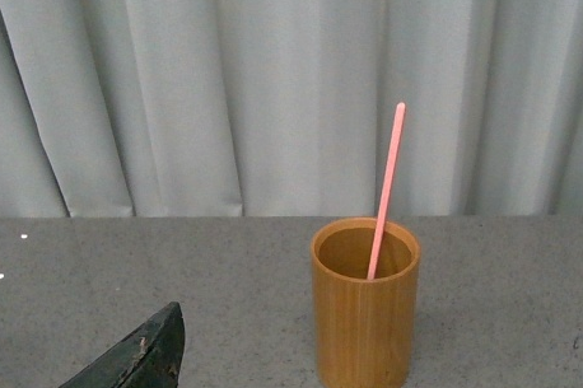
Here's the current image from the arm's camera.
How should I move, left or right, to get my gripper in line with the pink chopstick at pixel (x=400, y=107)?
right
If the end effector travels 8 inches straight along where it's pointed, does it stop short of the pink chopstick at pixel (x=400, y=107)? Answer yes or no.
yes
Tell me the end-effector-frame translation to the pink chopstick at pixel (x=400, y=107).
right by 1.5 inches, down by 2.6 inches, forward by 12.1 inches
